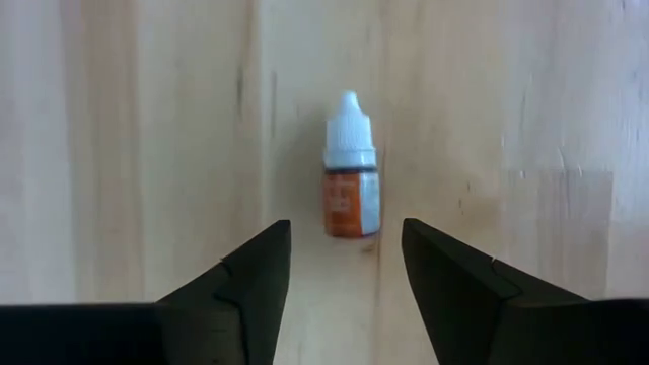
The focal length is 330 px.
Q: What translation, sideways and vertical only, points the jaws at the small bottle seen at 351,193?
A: left by 0.2 centimetres; up by 1.6 centimetres
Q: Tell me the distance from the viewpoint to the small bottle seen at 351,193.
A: about 10.4 centimetres
